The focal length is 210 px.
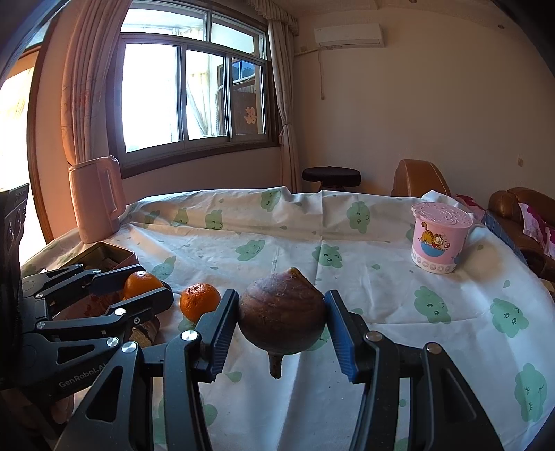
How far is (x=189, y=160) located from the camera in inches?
54.65

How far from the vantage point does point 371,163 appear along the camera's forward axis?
212.5 centimetres

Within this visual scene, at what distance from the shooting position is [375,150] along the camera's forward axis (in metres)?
2.03

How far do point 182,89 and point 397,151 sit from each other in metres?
2.13

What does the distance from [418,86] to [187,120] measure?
2.27 meters

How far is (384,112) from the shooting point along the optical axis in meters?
1.79

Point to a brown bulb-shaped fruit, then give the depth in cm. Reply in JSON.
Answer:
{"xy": [283, 312], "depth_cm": 9.3}

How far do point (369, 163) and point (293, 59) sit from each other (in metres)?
1.55

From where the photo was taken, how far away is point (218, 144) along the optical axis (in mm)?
1663

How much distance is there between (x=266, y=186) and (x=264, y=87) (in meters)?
1.15

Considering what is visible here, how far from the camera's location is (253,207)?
421 mm

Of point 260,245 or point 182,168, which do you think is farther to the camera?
point 182,168

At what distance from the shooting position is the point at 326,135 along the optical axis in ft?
7.35

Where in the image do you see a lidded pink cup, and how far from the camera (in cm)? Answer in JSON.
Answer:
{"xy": [439, 236], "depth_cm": 22.9}

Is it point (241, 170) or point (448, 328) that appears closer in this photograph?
point (448, 328)

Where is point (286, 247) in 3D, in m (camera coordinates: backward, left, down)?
(-0.342, -0.011, 0.014)

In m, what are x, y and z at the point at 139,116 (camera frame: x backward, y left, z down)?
(-1.019, 0.938, -0.824)

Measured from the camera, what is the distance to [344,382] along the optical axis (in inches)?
5.44
